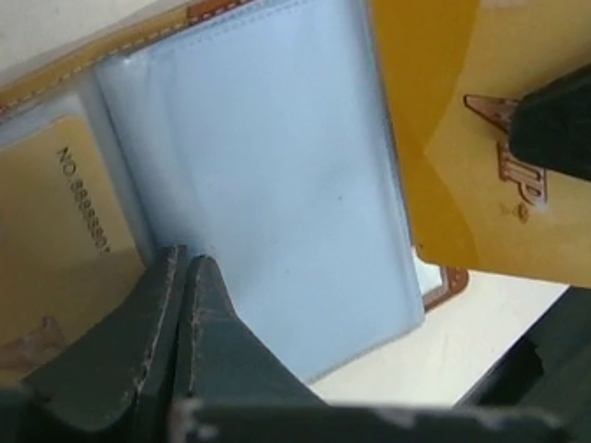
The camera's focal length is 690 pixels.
Prompt: How far off is point (71,305) from whoever took this picture in mm? Format: JSON
Response: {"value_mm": 135}

Prompt: Which sits closer to the camera, point (16,298) or point (479,151), in this frame? Format: JSON
Response: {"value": "point (16,298)"}

Prompt: What is the distance between the camera and point (139,356) in mm? Format: JSON
Response: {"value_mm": 88}

Prompt: Which is nearest the camera out of point (516,2) and point (532,344)? Format: JSON
Response: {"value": "point (516,2)"}

Prompt: the depth at point (456,144) in mm? Format: JSON
Response: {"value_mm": 155}

